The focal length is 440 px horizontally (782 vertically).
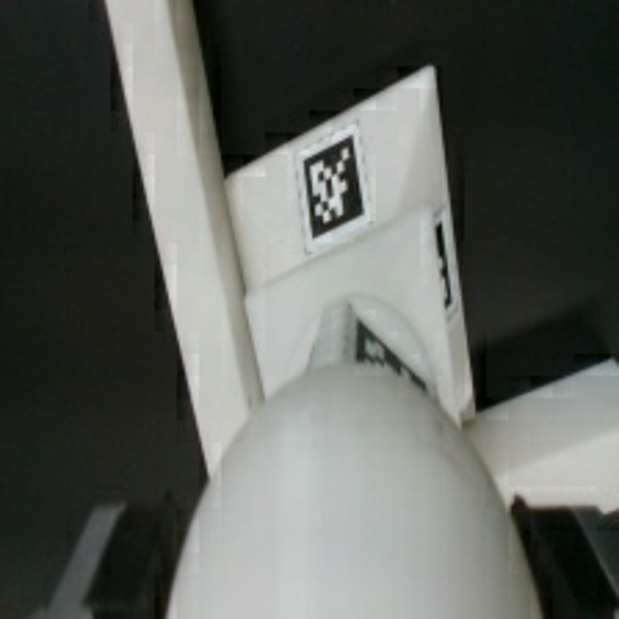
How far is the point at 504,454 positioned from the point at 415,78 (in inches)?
3.49

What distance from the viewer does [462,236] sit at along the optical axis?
7.26 inches

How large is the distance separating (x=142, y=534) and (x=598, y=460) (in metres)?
0.165

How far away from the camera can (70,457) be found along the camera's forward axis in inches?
8.34

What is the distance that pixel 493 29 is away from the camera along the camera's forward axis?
0.169 metres

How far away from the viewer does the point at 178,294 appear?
0.530ft

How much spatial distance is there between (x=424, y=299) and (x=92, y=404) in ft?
0.529

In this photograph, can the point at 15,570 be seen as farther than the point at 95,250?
Yes

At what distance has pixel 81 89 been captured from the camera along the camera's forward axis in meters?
0.181

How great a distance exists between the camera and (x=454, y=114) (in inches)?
6.92

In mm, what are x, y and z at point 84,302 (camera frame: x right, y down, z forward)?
(-103, -1, 197)

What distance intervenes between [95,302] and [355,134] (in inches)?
4.86

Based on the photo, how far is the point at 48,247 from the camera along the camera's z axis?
0.194 m

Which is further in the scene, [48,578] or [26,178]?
[48,578]

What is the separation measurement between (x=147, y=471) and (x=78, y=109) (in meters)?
0.097

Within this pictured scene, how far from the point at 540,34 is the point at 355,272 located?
103 mm

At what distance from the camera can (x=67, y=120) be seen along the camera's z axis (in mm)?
183

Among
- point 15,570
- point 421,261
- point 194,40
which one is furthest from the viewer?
point 15,570

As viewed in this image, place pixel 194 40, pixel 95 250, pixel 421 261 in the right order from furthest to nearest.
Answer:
1. pixel 95 250
2. pixel 194 40
3. pixel 421 261

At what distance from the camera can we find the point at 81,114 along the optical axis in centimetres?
18.3

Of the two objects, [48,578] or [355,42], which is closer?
[355,42]

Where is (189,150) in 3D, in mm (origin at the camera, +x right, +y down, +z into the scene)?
(-43, -30, 153)

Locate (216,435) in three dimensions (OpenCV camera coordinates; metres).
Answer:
(-0.038, 0.029, 0.171)
